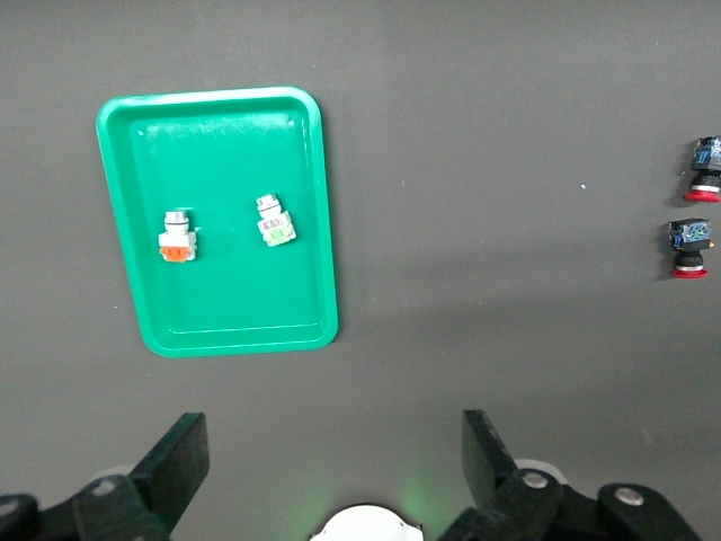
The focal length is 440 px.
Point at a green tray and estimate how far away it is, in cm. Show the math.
Pixel: (198, 152)
Edges: (206, 91), (227, 353)
Apparent size = sqrt((227 - 206)^2 + (353 - 91)^2) = 263 px
True size ≈ 33.2 cm
Depth = focal length * true size / apparent size = 440 * 33.2 / 263 = 55.5 cm
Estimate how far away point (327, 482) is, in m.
0.690
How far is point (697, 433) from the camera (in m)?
0.674
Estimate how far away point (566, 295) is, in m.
0.606
